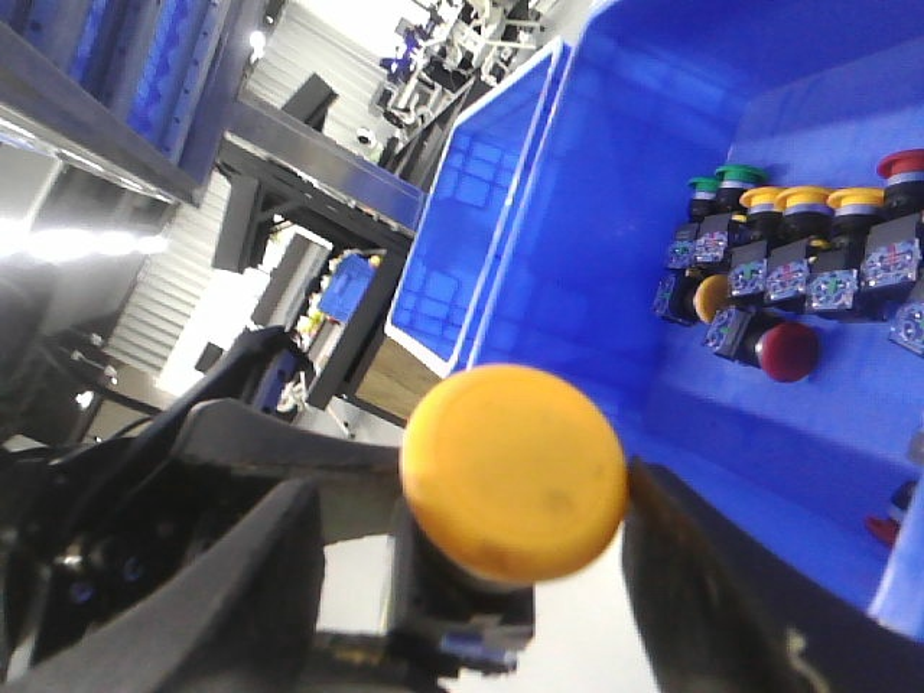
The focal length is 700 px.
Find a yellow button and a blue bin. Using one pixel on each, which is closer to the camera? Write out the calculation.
Yellow button: pixel (514, 480), depth ≈ 10.9 cm
Blue bin: pixel (438, 309), depth ≈ 104.1 cm
Depths: 10.9 < 104.1
Closer: yellow button
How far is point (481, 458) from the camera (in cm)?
11.1
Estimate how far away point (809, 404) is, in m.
0.42
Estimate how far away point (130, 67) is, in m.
0.60
